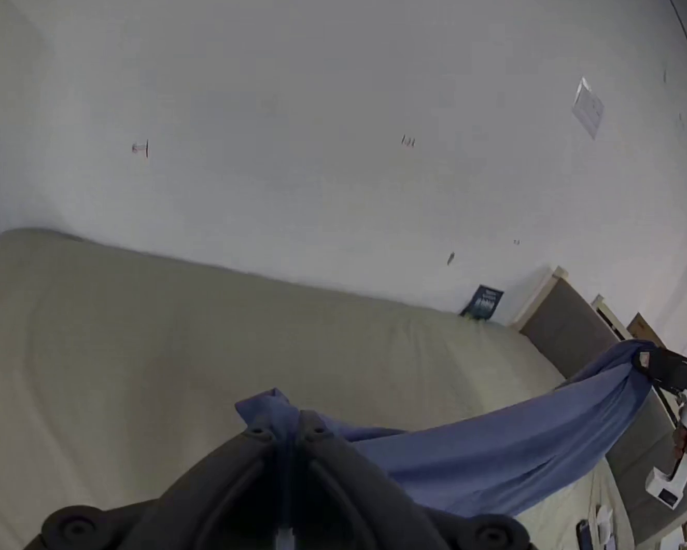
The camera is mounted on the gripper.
depth margin the surface at <241, 266> over the surface at <286, 85>: 8.8 inches
depth margin the surface at <464, 312> over the surface at <367, 234>: 12.4 inches
depth margin the surface at <341, 279> over the surface at <285, 190>: 7.9 inches
the surface at <478, 401> z-depth: 27.0 inches
d(the surface at <367, 234>, the surface at <286, 85>): 17.8 inches
the surface at <241, 266> / the surface at <341, 279> distance: 11.9 inches
